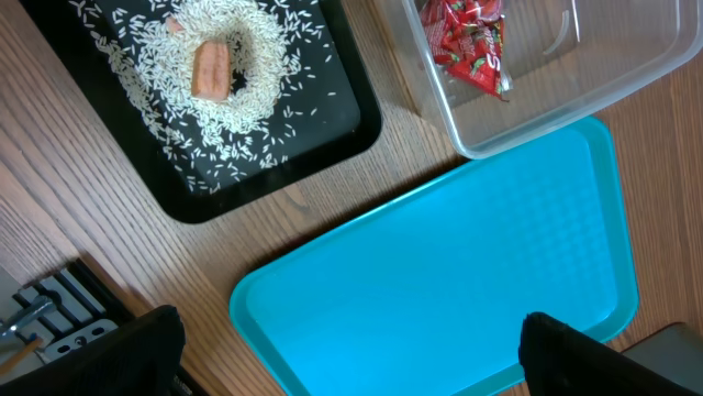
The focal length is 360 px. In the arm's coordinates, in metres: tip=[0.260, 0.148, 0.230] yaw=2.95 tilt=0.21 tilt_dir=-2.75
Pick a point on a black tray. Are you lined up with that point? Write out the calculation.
Black tray: at (327, 142)
Where the gripper would land: (306, 148)
Offset right in the picture ≈ 0.018 m
Offset up in the picture ≈ 0.005 m
Picture right, in the arm's axes = (cos(yaw), sin(yaw)) = (cos(2.95), sin(2.95)) = (-0.982, 0.190)
Picture up, in the arm's axes = (-sin(yaw), cos(yaw)) = (-0.190, -0.982)
Move = offset right × picture right + offset up × picture up = 0.018 × (-0.982, 0.190) + 0.005 × (-0.190, -0.982) = (-0.019, -0.001) m
New position = tip + move = (0.260, 0.148) + (-0.019, -0.001) = (0.241, 0.147) m
Length of the move = √((-0.019)² + (-0.001)²) = 0.019 m
Lined up (within 0.02 m)? 0.019 < 0.02, so yes
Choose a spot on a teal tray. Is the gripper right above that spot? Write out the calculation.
Teal tray: at (381, 314)
Where the gripper would land: (306, 148)
Offset right in the picture ≈ 0.075 m
Offset up in the picture ≈ -0.185 m
Picture right, in the arm's axes = (cos(yaw), sin(yaw)) = (cos(2.95), sin(2.95)) = (-0.982, 0.190)
Picture up, in the arm's axes = (-sin(yaw), cos(yaw)) = (-0.190, -0.982)
Move = offset right × picture right + offset up × picture up = 0.075 × (-0.982, 0.190) + (-0.185) × (-0.190, -0.982) = (-0.038, 0.196) m
New position = tip + move = (0.260, 0.148) + (-0.038, 0.196) = (0.222, 0.344) m
Length of the move = √((-0.038)² + 0.196²) = 0.200 m
Lined up (within 0.02 m)? 0.200 ≥ 0.02, so no
